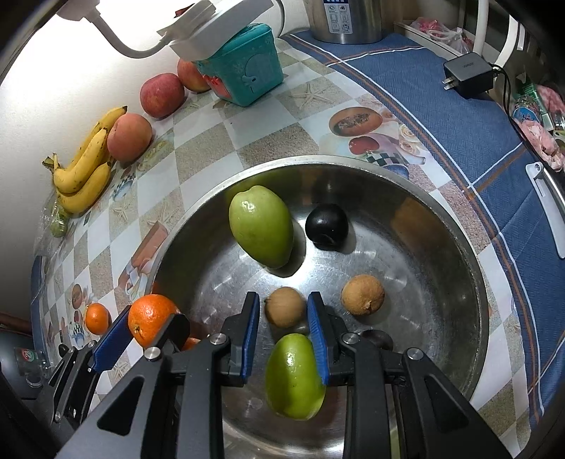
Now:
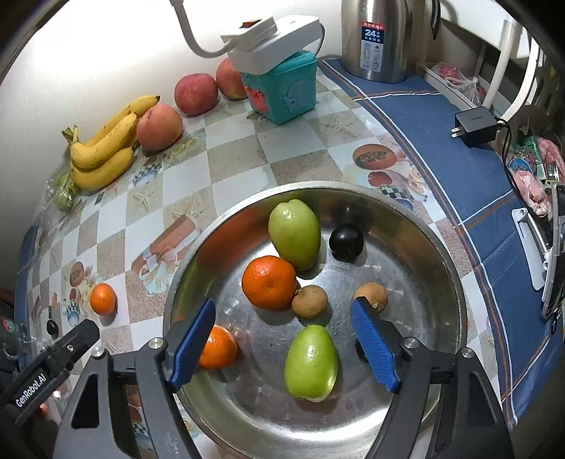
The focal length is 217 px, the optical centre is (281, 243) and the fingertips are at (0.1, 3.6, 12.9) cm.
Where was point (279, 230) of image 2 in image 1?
[238, 225]
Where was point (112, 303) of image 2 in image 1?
[104, 322]
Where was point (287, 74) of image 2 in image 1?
[238, 51]
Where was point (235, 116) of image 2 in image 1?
[201, 108]
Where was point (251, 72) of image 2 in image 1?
[199, 58]
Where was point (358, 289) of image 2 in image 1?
[347, 284]
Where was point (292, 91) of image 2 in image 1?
[251, 69]
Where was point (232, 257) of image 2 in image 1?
[203, 260]
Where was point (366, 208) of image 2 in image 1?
[349, 182]
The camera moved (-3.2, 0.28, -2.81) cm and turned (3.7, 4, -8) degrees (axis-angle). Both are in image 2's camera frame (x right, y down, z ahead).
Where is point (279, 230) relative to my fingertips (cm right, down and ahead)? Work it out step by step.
In image 1: (238, 225)
Lens distortion: small
With the camera's turn undone = (238, 225) rotated by (-3.7, -4, 8) degrees = (224, 232)
Parallax in x = 224 − 279 = -55 px
Pixels from centre = 224 − 281 = -57 px
Depth = (focal length × move right − pixels from centre × move ahead) / parallax = (217 × (-3.2) − (-57) × (-2.81)) / (-55) = (-694.4 − 160.17) / (-55) = -854.57 / (-55) = 15.5 cm
Right of the camera = (x − centre x) × depth / focal length = (279 − 281) × 15.5 / 217 = -0.1 cm
Down from the camera = (y − centre y) × depth / focal length = (230 − 243) × 15.5 / 217 = -0.9 cm
Offset = (right, down, depth) − fingertips = (-0.1, -0.9, 15.5) − (0.1, 3.6, 12.9) = (-0.2, -4.5, 2.6) cm
Would the fingertips close on that exact spot? no
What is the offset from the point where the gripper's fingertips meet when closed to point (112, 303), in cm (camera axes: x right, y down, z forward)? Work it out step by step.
In image 1: (104, 322)
Lens distortion: too large to triangulate
Depth by eye ≈ 17.8 cm
Right of the camera ≈ -18.6 cm
Down from the camera ≈ 6.6 cm
Offset = (right, down, depth) − fingertips = (-18.6, 6.6, 17.8) − (0.1, 3.6, 12.9) = (-18.7, 3.0, 4.9) cm
Would the fingertips close on that exact spot? no
